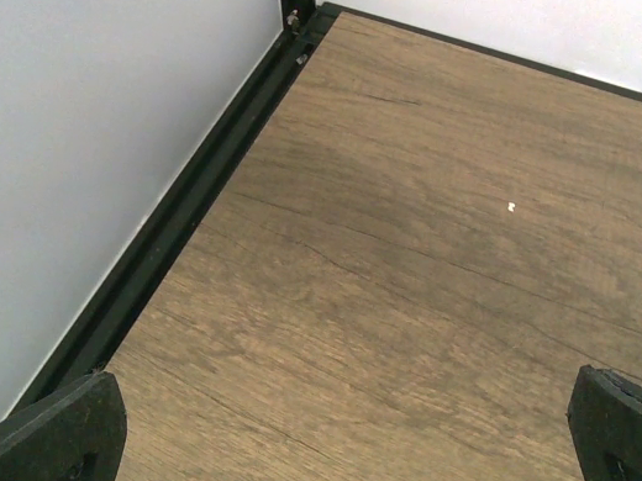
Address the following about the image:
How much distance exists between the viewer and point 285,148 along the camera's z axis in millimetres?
401

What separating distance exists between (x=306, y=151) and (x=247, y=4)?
0.172m

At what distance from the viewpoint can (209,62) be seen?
16.88 inches

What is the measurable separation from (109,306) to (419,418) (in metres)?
0.244

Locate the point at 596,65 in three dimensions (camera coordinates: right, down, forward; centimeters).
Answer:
(26.9, -17.0, 45.0)

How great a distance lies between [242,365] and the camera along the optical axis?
317 millimetres

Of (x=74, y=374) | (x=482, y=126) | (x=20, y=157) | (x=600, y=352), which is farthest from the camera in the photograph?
(x=482, y=126)

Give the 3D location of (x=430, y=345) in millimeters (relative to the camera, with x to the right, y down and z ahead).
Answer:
(73, 70, 321)

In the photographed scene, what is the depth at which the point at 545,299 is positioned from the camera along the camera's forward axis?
1.100 ft

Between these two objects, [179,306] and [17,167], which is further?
[179,306]

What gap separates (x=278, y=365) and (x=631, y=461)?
0.258m

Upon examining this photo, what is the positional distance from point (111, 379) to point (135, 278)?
12.19 inches

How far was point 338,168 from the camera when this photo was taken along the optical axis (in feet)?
1.286

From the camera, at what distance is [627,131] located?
0.408 m

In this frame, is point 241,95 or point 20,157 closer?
point 20,157

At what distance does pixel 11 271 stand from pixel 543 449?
0.346 metres

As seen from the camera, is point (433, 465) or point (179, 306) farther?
point (179, 306)

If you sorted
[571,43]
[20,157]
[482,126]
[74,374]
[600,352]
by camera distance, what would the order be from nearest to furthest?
[20,157] < [600,352] < [74,374] < [482,126] < [571,43]

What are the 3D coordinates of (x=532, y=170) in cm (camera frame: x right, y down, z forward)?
(17.5, -5.8, 38.9)

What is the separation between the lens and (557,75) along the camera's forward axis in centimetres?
44.2

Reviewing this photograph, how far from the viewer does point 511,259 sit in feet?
1.149

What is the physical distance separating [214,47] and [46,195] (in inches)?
7.92

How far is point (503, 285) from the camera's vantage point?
341 mm
